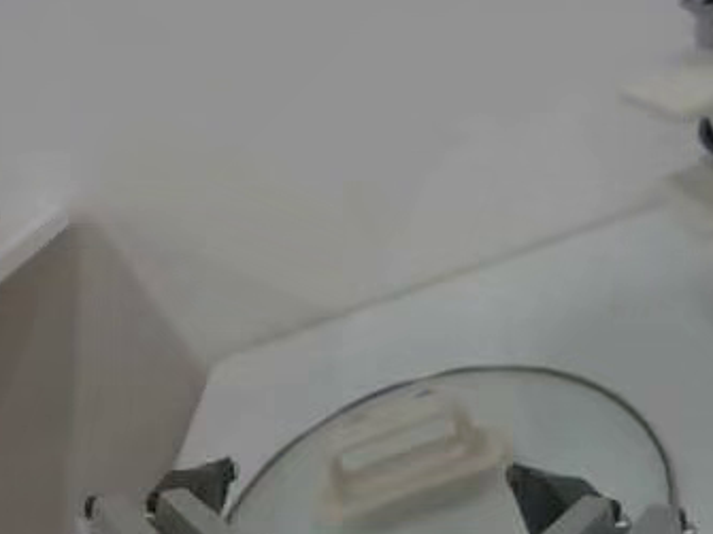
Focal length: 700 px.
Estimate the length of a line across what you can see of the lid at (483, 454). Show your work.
Physical size ≈ 25.5 cm
Edges: (279, 454), (660, 454)
Size in pixels = 660 - 279 = 381 px
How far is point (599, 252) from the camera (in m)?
0.618
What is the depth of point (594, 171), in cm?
65.0
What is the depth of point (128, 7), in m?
0.599
